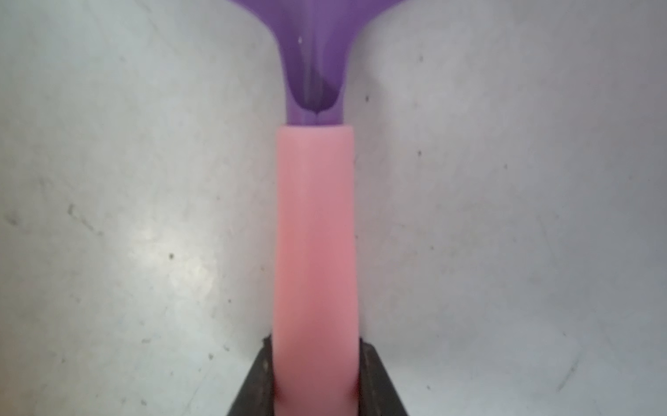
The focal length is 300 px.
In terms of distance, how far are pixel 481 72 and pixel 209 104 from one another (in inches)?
2.72

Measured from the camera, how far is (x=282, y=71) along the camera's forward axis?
0.231 feet

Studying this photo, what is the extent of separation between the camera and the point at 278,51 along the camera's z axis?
0.069 metres

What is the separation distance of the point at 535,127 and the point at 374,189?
4.6cm

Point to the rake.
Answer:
(313,226)

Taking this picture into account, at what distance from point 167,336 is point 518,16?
5.00 inches

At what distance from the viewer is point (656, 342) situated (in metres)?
0.111

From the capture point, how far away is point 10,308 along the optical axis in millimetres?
81

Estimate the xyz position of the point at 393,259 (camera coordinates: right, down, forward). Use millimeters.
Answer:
(18, 14, 90)

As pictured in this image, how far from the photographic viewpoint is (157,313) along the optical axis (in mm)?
87

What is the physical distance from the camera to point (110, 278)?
82mm

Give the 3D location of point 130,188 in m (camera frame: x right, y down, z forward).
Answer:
(-0.054, -0.005, 0.075)

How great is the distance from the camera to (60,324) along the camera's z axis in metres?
0.085

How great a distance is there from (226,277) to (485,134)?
0.268 ft

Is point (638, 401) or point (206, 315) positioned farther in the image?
point (638, 401)

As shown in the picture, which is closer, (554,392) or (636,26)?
(636,26)

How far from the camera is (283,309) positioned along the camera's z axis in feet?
0.245
